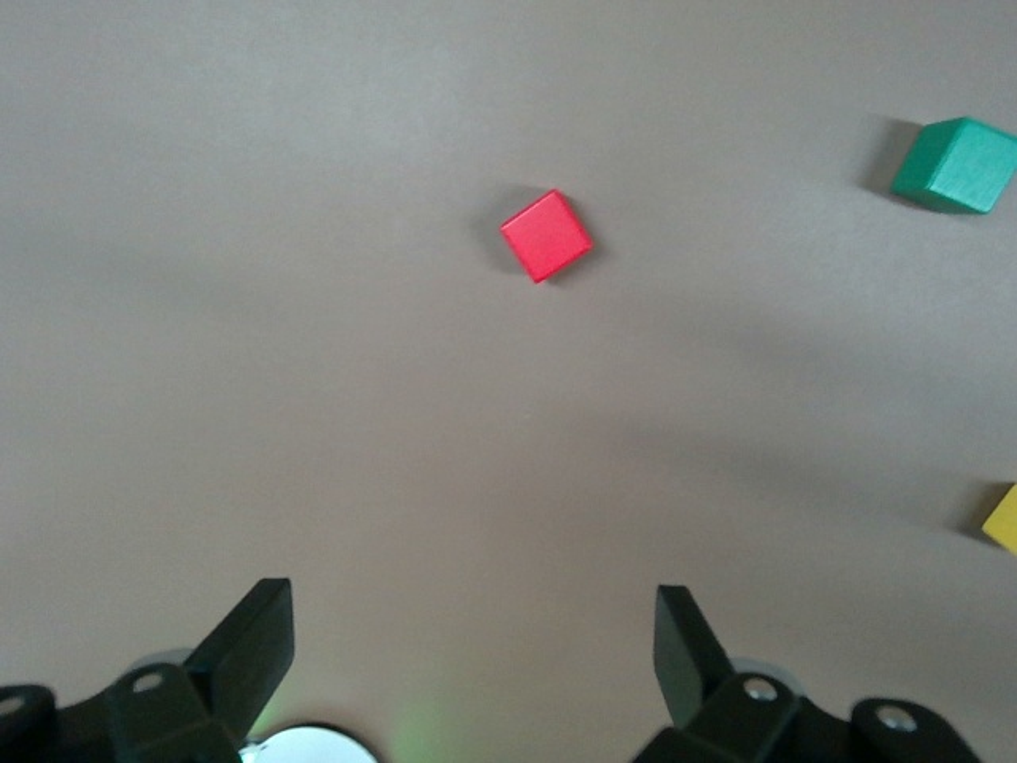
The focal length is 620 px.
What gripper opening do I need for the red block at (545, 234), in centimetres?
5.0 centimetres.
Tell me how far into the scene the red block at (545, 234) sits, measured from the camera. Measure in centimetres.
43.9 centimetres.
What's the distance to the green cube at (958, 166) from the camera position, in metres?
0.410 metres.
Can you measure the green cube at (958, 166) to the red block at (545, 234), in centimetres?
28.0 centimetres.
